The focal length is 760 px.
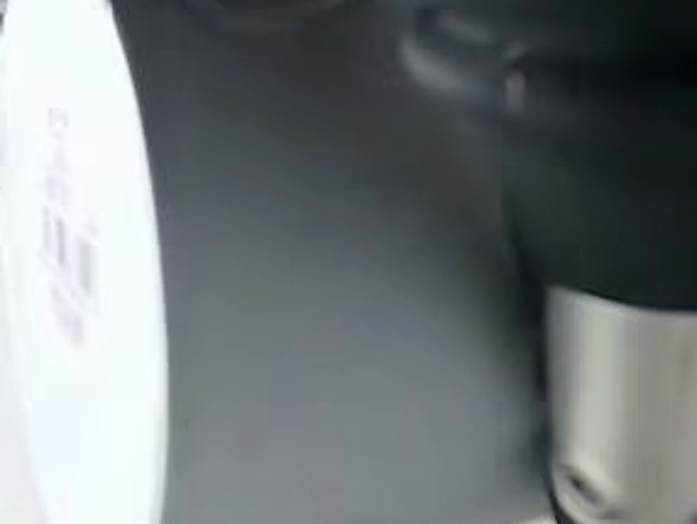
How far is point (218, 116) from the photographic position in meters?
0.071

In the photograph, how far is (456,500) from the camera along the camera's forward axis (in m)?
0.085

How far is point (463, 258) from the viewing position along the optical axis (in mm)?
78

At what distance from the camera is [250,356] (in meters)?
0.070

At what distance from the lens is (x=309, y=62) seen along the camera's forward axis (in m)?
0.076

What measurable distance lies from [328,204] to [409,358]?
0.017 metres

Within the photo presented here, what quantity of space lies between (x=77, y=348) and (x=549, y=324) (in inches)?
2.02

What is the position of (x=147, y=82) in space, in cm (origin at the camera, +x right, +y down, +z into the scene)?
(-1.9, -1.7, 6.9)

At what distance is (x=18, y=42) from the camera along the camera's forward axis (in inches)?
3.85

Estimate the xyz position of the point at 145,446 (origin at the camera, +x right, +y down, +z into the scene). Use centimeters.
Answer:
(-1.9, 1.8, 7.0)

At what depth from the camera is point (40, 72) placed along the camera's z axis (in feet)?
0.295

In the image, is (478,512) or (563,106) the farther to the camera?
(478,512)

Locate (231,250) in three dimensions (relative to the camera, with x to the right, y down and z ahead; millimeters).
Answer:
(-11, -1, 69)

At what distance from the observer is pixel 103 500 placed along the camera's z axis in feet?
0.267

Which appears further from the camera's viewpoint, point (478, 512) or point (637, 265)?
point (478, 512)

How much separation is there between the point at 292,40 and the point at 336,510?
47 millimetres

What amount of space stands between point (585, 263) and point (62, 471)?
6.9 cm

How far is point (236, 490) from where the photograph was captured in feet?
0.236

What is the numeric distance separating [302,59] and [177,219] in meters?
0.021
